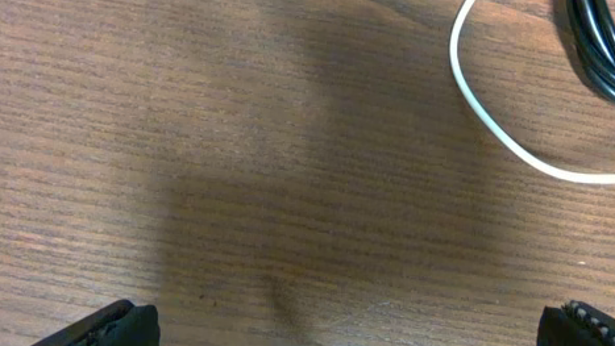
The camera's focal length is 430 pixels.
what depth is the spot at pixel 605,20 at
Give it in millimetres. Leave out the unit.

144

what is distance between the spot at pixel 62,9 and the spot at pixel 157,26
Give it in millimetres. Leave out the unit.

35

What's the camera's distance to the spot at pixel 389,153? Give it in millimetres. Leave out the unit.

157

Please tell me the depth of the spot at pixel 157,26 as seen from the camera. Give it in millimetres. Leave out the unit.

167

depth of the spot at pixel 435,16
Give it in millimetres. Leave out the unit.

168

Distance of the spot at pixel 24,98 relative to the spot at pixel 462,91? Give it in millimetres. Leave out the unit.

159

